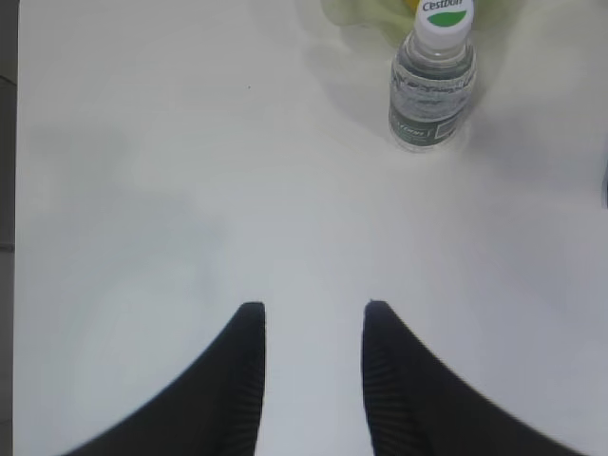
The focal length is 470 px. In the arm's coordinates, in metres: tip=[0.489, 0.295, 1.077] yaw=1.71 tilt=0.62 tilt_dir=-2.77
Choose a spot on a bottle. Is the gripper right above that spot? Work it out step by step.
Bottle: at (433, 71)
Spot straight below the gripper: (362, 327)
Gap right in the picture ≈ 0.054 m
Gap up in the picture ≈ 0.161 m
Picture right, in the arm's axes = (cos(yaw), sin(yaw)) = (cos(1.71), sin(1.71)) = (-0.139, 0.990)
Picture up, in the arm's axes = (-sin(yaw), cos(yaw)) = (-0.990, -0.139)
Move = gap right · picture right + gap up · picture up = 0.054 · (-0.139, 0.990) + 0.161 · (-0.990, -0.139) = (-0.167, 0.031) m
Target = tip + move = (0.489, 0.295) + (-0.167, 0.031) = (0.322, 0.326) m
Distance to move = √((-0.167)² + 0.031²) = 0.170 m
Lined up (within 0.02 m)? 0.170 ≥ 0.02, so no
